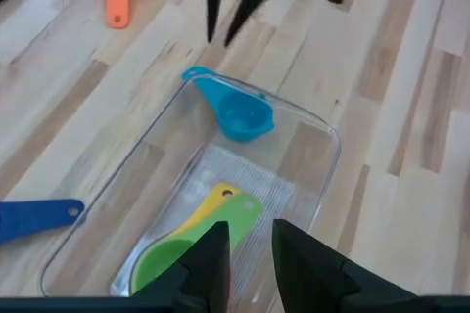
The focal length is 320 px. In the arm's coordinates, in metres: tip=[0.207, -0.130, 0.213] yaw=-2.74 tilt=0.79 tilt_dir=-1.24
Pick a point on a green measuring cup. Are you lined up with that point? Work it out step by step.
Green measuring cup: pixel (239, 211)
Going straight down, the gripper lands at: (217, 296)
Gap right in the image ≈ 0.016 m
Gap up in the image ≈ 0.067 m
Image right, in the arm's axes = (cos(yaw), sin(yaw)) = (cos(-2.74), sin(-2.74)) = (-0.920, -0.391)
Image up, in the arm's axes = (-sin(yaw), cos(yaw)) = (0.391, -0.920)
Move = gap right · image right + gap up · image up = 0.016 · (-0.920, -0.391) + 0.067 · (0.391, -0.920) = (0.011, -0.068) m
Goal = tip + move = (0.207, -0.130) + (0.011, -0.068) = (0.218, -0.198) m
Distance to move = √(0.011² + (-0.068)²) = 0.069 m
Lined up (within 0.02 m)? 0.069 ≥ 0.02, so no
